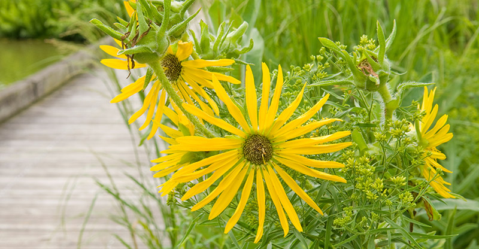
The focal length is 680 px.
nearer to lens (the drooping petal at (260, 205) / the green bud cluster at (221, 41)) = The drooping petal
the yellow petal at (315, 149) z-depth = 13 inches
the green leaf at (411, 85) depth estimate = 14 inches
